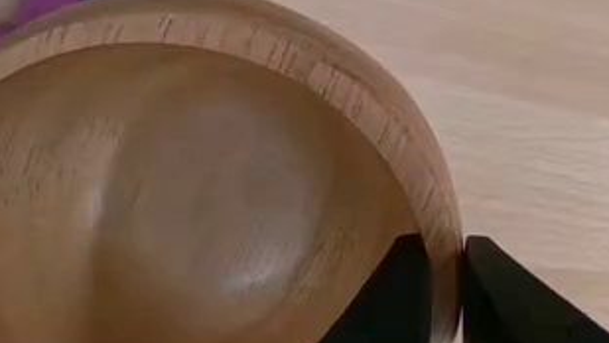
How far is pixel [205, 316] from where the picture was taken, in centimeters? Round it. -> 14 cm.
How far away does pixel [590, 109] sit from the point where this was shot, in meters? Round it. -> It's about 0.21 m away.
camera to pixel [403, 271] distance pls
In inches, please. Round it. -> That's 4 in.
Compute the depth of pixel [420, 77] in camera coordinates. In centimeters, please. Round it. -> I'd say 21 cm.
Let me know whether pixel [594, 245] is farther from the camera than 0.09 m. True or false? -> True.
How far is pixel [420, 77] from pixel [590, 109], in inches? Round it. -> About 2 in.
